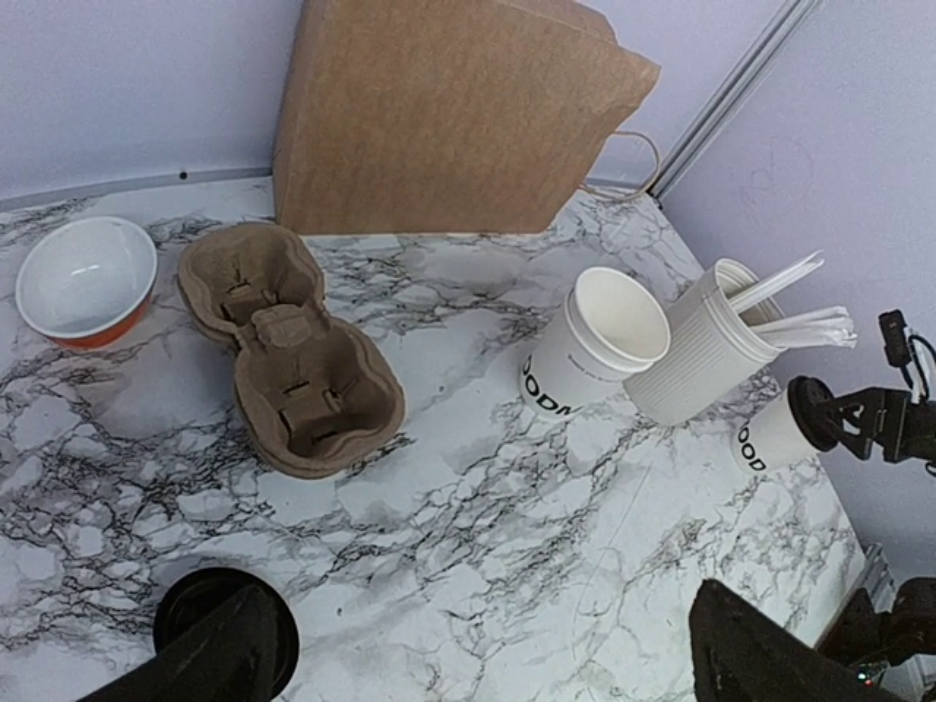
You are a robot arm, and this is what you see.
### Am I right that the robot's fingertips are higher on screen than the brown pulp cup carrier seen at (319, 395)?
no

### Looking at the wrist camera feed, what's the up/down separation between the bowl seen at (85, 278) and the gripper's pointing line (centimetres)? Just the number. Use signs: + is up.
+1.9

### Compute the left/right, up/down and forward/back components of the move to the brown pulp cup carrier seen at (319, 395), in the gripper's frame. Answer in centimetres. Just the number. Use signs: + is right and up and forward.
(-11.9, -8.4, +24.8)

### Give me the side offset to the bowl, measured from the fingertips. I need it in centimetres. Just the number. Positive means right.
-31.6

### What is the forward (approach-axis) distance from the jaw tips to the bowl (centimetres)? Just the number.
24.3

